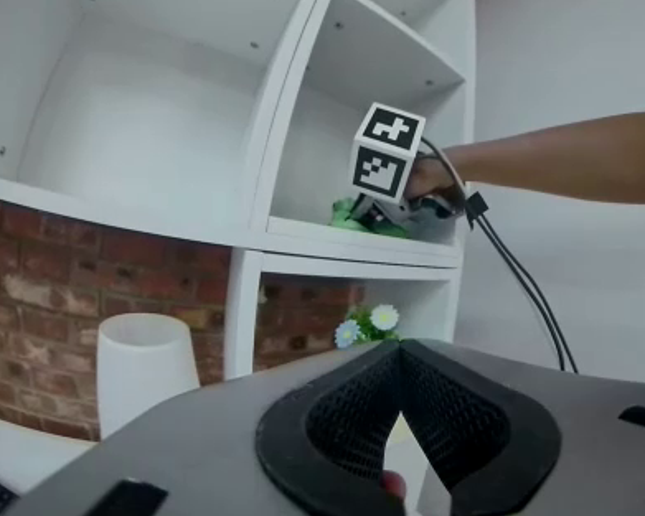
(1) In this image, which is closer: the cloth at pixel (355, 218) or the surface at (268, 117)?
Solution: the surface at (268, 117)
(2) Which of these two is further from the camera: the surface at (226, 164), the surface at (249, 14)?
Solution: the surface at (226, 164)
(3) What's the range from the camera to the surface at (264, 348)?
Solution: 54 centimetres
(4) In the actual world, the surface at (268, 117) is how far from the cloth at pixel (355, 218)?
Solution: 19 centimetres
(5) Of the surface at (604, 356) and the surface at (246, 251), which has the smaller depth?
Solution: the surface at (246, 251)
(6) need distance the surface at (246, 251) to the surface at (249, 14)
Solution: 35 centimetres
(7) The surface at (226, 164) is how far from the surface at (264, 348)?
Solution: 38 centimetres
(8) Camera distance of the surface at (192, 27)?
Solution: 31 centimetres
